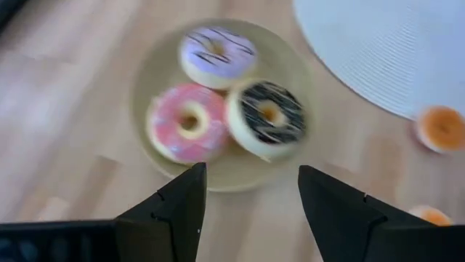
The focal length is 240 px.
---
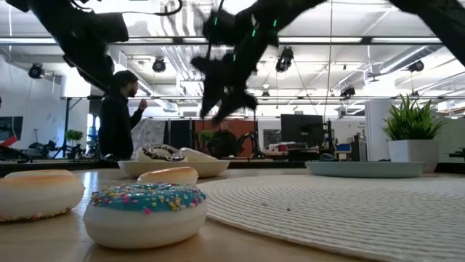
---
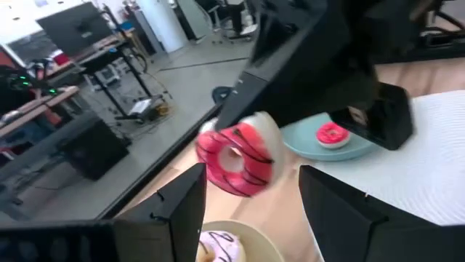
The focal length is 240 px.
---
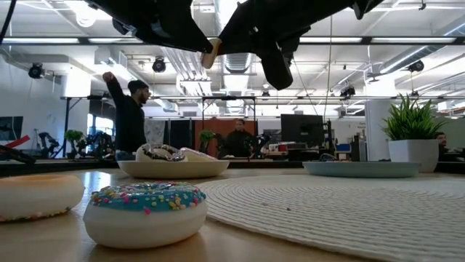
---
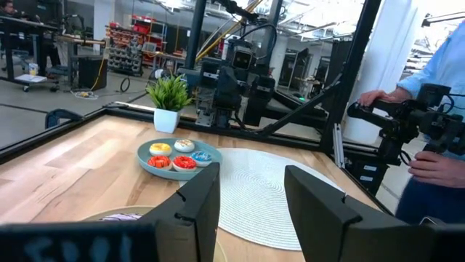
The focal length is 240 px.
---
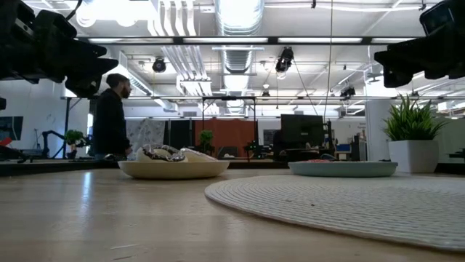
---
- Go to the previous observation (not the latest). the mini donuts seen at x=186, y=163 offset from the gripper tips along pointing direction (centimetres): 27.0
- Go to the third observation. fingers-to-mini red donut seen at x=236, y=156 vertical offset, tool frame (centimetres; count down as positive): -0.2
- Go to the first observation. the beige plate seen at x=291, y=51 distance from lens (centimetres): 26.8
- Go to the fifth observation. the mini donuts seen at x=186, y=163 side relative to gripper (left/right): left
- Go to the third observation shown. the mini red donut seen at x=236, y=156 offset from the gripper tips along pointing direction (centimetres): 1.5
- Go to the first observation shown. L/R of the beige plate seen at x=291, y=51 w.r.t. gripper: right
